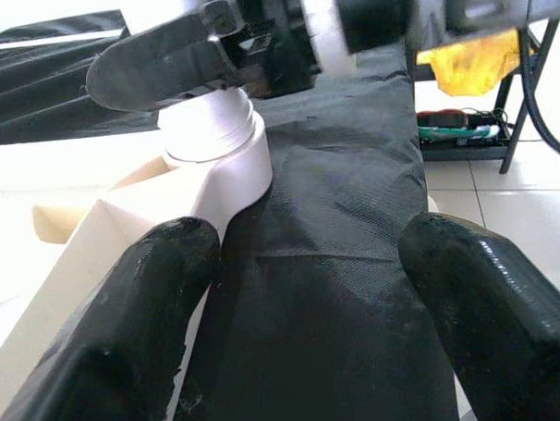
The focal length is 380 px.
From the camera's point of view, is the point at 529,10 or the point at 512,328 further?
the point at 529,10

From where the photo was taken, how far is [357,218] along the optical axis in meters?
0.246

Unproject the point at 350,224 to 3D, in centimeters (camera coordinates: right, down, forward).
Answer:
(4.6, 0.9, 24.4)

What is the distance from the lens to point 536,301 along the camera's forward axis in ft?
0.197

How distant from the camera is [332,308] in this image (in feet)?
0.662

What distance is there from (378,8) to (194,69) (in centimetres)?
6.9

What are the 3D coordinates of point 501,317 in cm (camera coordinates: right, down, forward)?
(3.7, 1.8, 6.3)

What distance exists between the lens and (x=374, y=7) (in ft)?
0.428

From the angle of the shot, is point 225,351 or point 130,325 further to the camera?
point 225,351

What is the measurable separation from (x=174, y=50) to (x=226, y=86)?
1.00 inches

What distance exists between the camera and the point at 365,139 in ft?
1.017

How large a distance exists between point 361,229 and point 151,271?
0.183 meters

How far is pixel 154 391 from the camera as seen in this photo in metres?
0.066

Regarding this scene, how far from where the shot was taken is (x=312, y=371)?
0.592 feet

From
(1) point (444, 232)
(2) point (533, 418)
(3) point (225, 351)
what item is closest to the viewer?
(2) point (533, 418)

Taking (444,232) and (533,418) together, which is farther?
(444,232)

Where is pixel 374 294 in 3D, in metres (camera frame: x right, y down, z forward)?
(0.051, 0.045, 0.202)

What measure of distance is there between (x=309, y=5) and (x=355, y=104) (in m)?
0.233

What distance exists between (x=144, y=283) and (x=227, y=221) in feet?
0.656

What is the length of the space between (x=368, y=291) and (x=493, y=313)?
142mm

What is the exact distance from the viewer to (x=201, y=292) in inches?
3.51

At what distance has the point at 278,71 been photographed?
14.7 centimetres

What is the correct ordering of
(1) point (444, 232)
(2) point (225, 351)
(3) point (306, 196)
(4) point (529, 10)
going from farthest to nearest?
1. (3) point (306, 196)
2. (2) point (225, 351)
3. (4) point (529, 10)
4. (1) point (444, 232)
